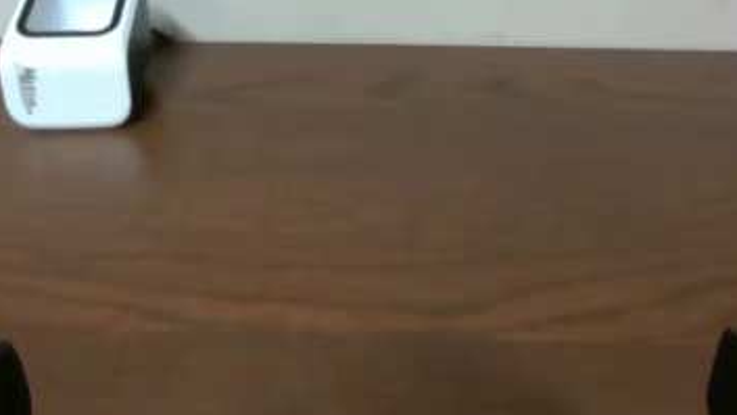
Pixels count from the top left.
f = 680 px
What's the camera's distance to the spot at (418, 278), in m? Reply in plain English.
The z-distance from the camera to the spot at (418, 278) is 0.352 m.
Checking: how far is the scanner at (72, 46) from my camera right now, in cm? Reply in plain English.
Measured from the camera, the scanner at (72, 46) is 43.9 cm away.
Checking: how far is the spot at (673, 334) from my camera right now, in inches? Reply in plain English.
The z-distance from the camera to the spot at (673, 334) is 12.7 in.
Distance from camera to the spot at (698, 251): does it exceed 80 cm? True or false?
False
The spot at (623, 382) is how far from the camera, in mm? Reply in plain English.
The depth of the spot at (623, 382) is 300 mm.
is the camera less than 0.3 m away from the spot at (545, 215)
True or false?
False
